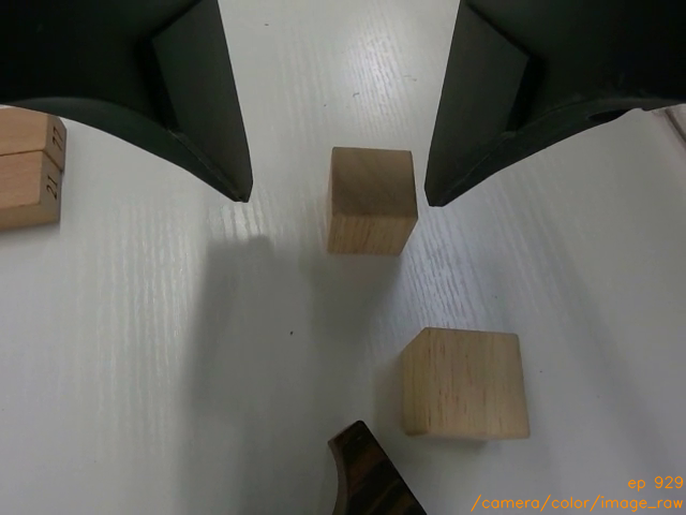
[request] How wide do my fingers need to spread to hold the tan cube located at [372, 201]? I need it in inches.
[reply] 1.2
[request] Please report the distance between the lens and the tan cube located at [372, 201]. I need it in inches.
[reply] 5.7
